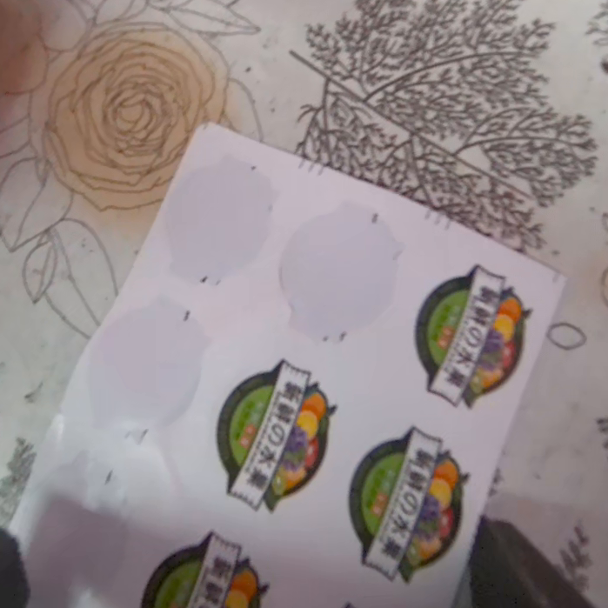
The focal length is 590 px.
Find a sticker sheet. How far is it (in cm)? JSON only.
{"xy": [250, 523], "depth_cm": 10.3}
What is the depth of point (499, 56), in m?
0.118
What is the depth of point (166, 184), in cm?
11.7
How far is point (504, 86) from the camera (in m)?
0.116
